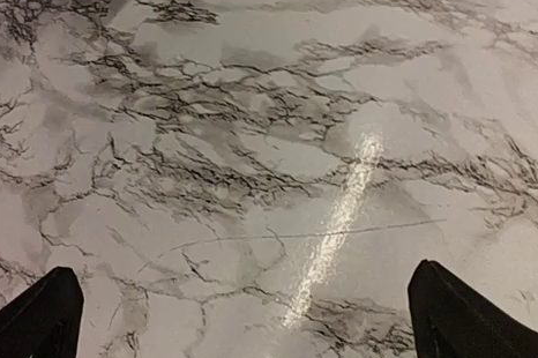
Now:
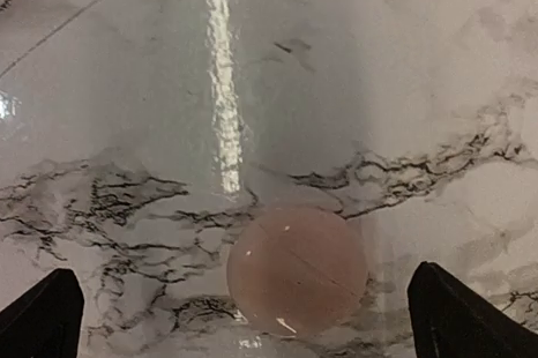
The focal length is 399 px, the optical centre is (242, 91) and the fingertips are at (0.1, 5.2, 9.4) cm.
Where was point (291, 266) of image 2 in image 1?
out of view
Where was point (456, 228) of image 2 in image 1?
out of view
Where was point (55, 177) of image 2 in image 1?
[370, 311]
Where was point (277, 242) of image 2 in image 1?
out of view
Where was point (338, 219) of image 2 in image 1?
out of view
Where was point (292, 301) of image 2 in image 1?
out of view
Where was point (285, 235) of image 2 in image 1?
out of view
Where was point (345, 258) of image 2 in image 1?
out of view
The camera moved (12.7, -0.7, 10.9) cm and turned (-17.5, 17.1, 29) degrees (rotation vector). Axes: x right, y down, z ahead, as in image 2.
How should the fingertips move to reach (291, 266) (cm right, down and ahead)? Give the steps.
Match in image 1: out of view, so can't triangulate
Estimated depth ~ 12.1 cm
Right of the camera ~ 1.6 cm
Down from the camera ~ 5.7 cm
From the fingertips = (right, down, depth) - fingertips = (1.6, 5.7, 12.1) - (0.1, 5.2, 9.4) = (1.5, 0.5, 2.7) cm
Between the fingers? no
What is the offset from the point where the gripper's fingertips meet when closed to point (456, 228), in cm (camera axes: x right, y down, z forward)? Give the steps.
Match in image 1: out of view, so can't triangulate
Estimated depth ~ 13.8 cm
Right of the camera ~ 8.6 cm
Down from the camera ~ 5.5 cm
From the fingertips = (right, down, depth) - fingertips = (8.6, 5.5, 13.8) - (0.1, 5.2, 9.4) = (8.5, 0.3, 4.4) cm
Between the fingers? no
